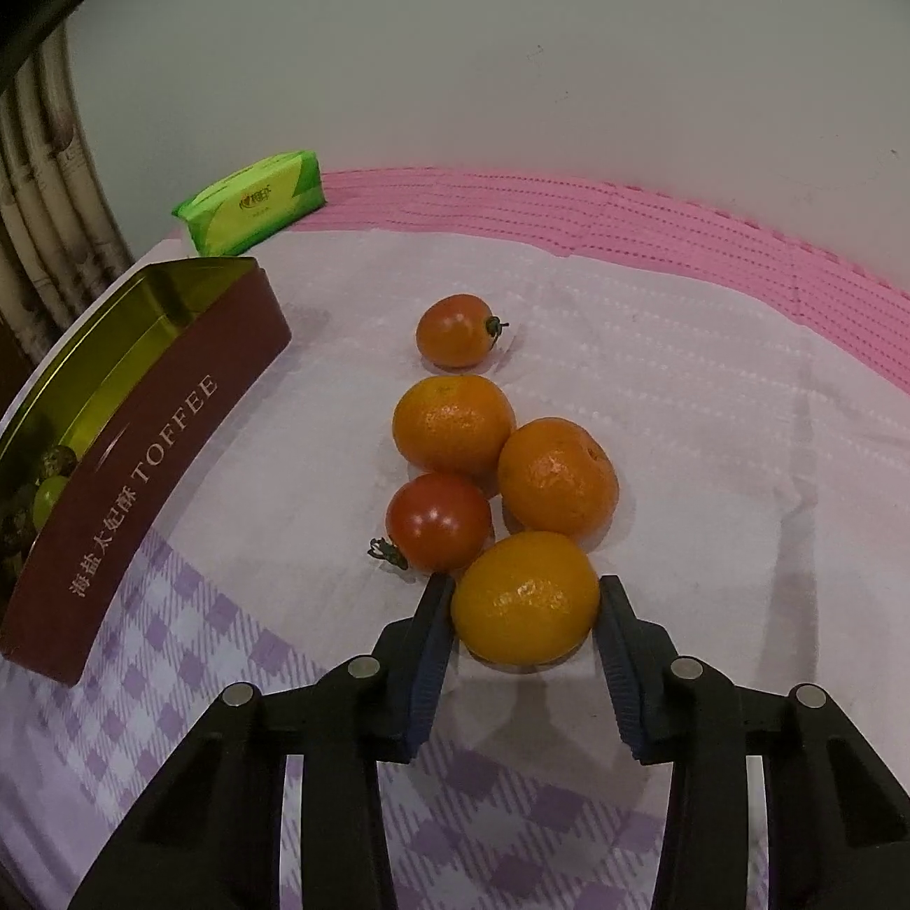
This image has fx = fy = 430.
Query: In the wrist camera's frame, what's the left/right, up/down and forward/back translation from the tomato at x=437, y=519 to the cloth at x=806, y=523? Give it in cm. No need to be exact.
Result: right: 13, down: 1, forward: 2
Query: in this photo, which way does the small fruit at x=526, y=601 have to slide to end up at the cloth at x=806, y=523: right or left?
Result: right
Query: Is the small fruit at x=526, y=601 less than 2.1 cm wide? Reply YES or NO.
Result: NO
